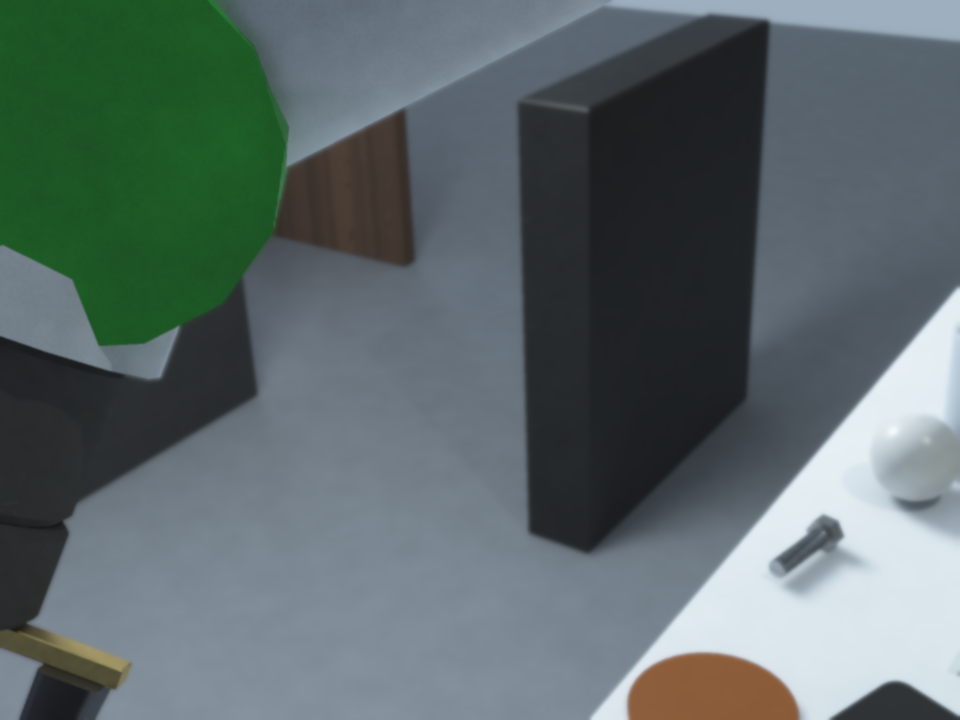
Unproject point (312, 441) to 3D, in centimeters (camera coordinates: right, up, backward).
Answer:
(-31.0, -15.1, -242.4)

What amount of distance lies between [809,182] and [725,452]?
148.2 centimetres

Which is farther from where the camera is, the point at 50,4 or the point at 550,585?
the point at 550,585

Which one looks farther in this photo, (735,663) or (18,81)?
(735,663)

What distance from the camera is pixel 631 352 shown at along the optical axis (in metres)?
2.03

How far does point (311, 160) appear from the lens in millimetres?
3184

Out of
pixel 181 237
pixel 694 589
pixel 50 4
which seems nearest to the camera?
pixel 50 4

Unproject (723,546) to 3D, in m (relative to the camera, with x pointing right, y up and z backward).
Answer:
(0.386, -0.296, -2.078)

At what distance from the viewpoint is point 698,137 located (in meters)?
2.05

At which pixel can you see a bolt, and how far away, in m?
(808, 545), 0.777 m

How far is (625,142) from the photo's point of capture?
185.1 centimetres

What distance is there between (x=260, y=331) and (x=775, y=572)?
86.66 inches

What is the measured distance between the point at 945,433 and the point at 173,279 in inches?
24.14

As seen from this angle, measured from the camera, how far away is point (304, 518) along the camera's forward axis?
219.5 cm

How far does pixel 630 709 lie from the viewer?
26.44 inches

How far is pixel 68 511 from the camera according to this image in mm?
357

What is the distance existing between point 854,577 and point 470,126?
11.549 feet

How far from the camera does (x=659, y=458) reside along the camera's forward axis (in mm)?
2214
